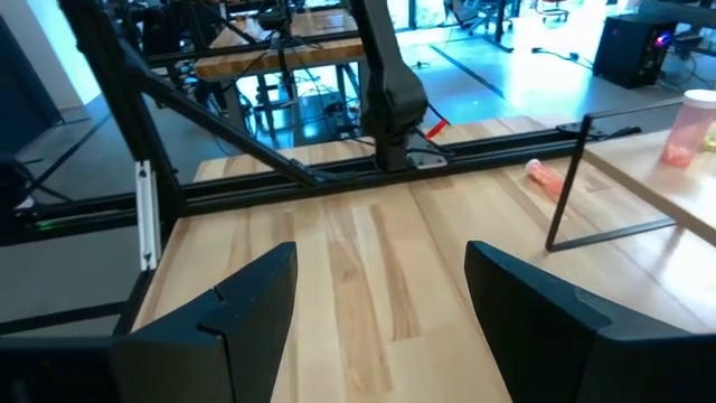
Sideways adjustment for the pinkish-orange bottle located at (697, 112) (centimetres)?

right 27.6 centimetres

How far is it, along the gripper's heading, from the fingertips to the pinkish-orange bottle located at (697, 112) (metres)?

about 0.212 metres

